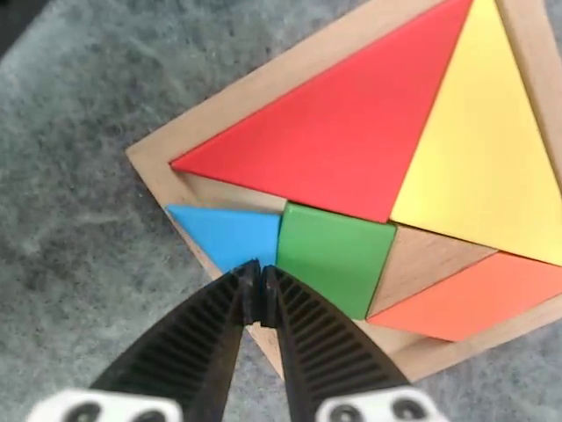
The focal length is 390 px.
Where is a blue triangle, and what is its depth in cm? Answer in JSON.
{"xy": [230, 232], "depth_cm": 12.0}
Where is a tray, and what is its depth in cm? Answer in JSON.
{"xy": [149, 157], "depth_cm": 11.3}
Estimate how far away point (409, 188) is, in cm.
11.8
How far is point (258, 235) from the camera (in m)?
0.121
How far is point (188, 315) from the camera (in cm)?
9.7
